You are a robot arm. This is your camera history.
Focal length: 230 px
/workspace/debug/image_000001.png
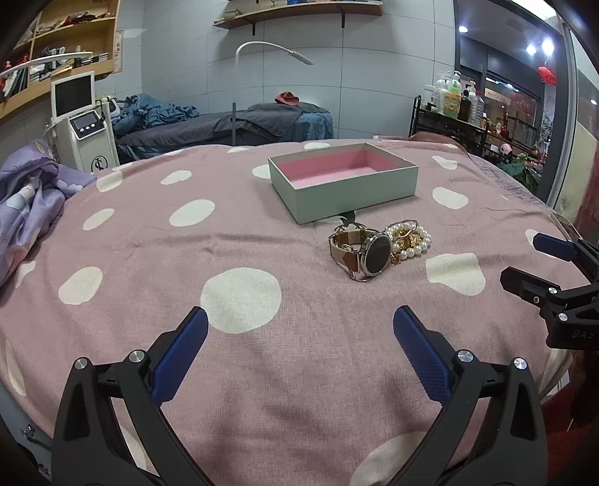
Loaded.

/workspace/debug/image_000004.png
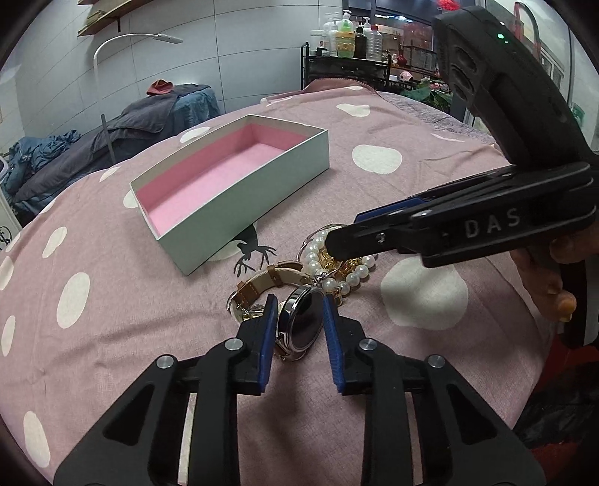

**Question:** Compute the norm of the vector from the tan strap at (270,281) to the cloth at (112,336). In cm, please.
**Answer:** 14.3

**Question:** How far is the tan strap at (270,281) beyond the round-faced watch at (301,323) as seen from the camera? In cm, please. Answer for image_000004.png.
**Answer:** 4.1

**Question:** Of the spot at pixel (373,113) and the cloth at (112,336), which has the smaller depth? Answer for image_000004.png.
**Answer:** cloth at (112,336)

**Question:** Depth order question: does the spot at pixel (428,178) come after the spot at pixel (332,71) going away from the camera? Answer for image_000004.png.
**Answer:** No.

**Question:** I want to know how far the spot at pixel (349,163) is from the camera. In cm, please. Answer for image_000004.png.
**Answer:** 26.4

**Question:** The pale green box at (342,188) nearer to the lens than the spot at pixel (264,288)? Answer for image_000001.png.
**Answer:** No.

